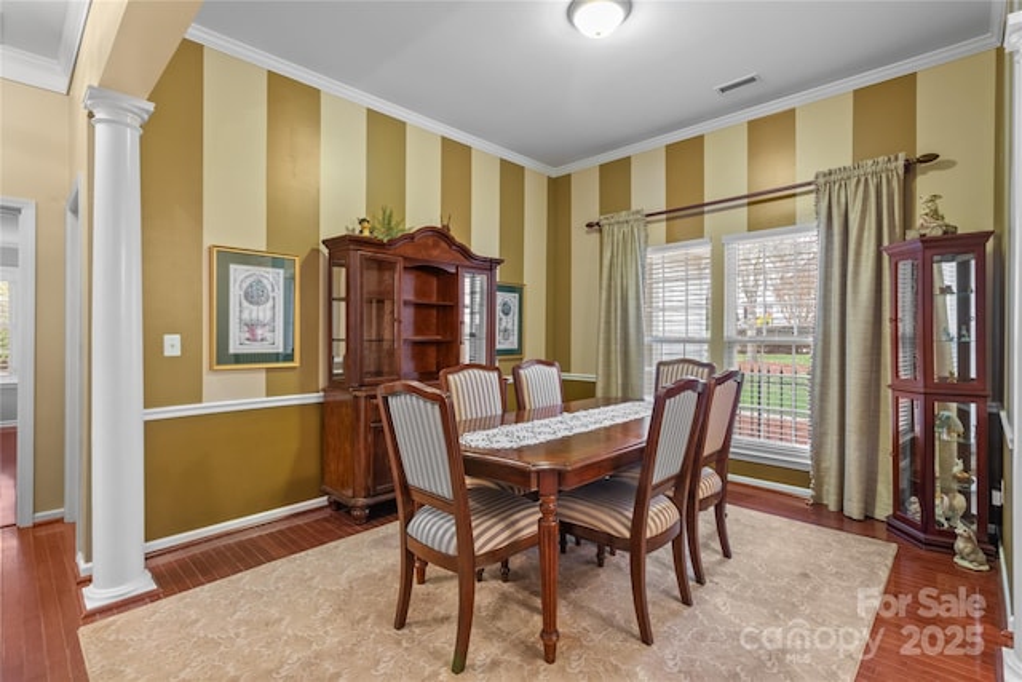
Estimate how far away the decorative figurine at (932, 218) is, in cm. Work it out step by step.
Edges: (907, 232), (957, 232)
True span ≈ 29.1 cm
Apparent span = 957 - 907 = 50 px
Focal length ≈ 500 px
Distance = focal length × true span / apparent span = 500 × 29.1 / 50 = 291.0 cm
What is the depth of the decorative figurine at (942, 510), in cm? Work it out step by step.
Edges: (942, 493), (943, 529)
True span ≈ 20.8 cm
Apparent span = √((943 - 942)² + (529 - 493)²) = 36 px
Distance = focal length × true span / apparent span = 500 × 20.8 / 36 = 288.9 cm
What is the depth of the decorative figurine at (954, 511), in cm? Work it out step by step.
Edges: (957, 491), (951, 527)
True span ≈ 20.9 cm
Apparent span = √((957 - 951)² + (527 - 491)²) = 36 px
Distance = focal length × true span / apparent span = 500 × 20.9 / 36 = 290.3 cm
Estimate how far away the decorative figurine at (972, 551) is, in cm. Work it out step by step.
Edges: (960, 524), (983, 571)
True span ≈ 27.9 cm
Apparent span = √((983 - 960)² + (571 - 524)²) = 52 px
Distance = focal length × true span / apparent span = 500 × 27.9 / 52 = 268.3 cm
